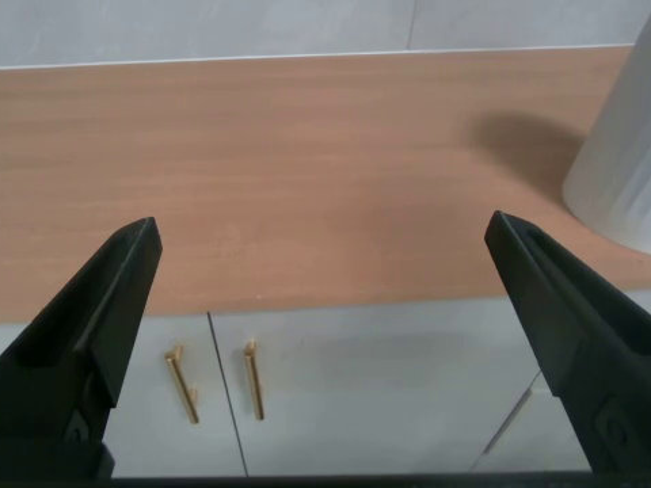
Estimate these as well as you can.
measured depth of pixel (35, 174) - 0.532 meters.
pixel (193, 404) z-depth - 0.529 meters.
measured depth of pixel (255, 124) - 0.648 meters.
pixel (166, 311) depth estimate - 0.391 meters.
